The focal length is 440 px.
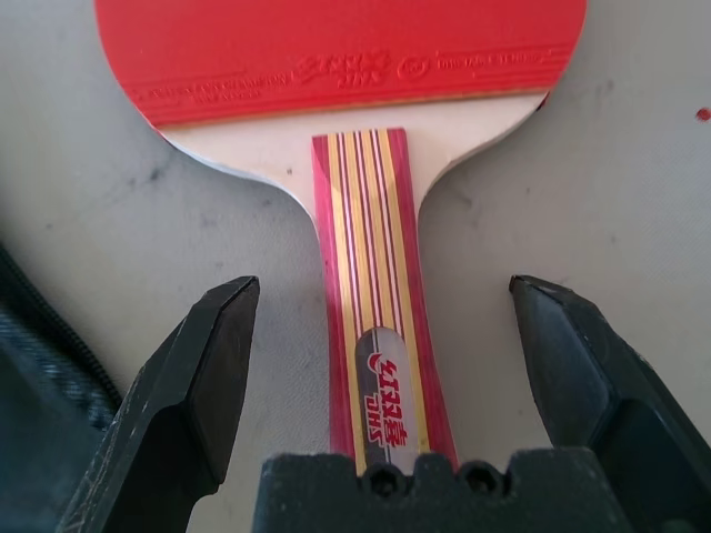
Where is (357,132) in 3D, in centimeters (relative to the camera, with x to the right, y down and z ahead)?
(0.2, -3.4, 11.2)

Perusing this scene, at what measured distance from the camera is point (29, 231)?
14.0 cm

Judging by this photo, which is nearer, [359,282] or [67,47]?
[359,282]

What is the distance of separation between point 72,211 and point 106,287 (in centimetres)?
3.0

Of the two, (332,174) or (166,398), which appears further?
(332,174)

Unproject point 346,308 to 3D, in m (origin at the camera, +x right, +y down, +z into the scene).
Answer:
(-0.001, 0.010, 0.102)

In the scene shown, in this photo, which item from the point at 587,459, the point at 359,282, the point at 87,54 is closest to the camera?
the point at 587,459

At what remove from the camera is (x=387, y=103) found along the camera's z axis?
0.118 meters

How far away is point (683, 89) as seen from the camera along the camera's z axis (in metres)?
0.136

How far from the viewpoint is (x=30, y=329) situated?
5.01 inches

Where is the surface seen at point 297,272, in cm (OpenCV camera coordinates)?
(-1.6, 0.2, 13.2)

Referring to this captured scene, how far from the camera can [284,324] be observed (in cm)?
12.9

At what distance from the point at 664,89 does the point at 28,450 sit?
0.217m

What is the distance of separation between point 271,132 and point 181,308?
0.059 meters

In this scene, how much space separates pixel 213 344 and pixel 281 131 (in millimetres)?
62

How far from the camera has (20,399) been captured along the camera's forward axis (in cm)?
12.4

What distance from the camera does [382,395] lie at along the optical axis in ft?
0.314

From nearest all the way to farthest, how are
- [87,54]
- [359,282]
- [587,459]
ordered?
[587,459], [359,282], [87,54]

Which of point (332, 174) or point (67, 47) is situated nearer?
point (332, 174)

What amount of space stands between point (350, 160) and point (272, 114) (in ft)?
0.091

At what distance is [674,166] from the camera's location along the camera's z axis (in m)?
0.131

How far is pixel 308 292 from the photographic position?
131 millimetres

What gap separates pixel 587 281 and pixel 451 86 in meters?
0.067
